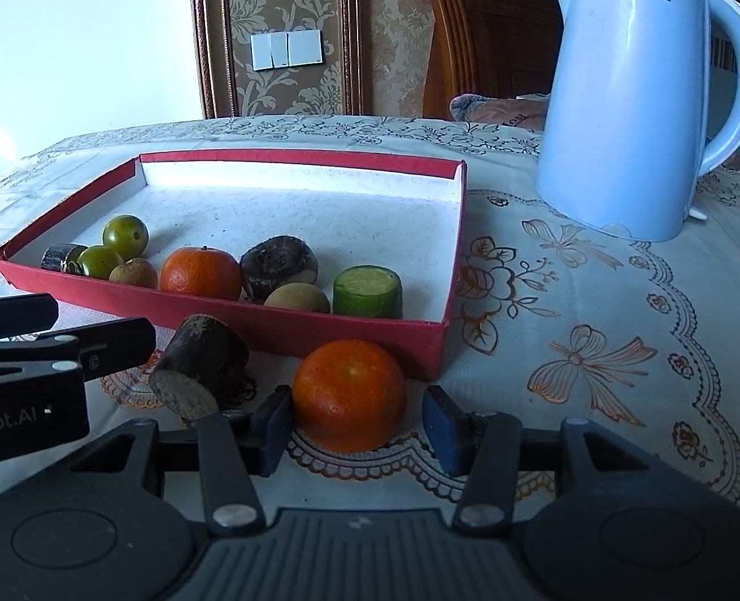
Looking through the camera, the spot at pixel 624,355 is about 18.6 centimetres away.
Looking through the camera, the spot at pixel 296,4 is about 80.7 centimetres away.
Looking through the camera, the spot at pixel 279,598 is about 4.1 centimetres away.
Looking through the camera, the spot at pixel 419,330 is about 16.2 centimetres away.
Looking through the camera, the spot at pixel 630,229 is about 28.8 centimetres away.
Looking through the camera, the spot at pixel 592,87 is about 26.3 centimetres away.
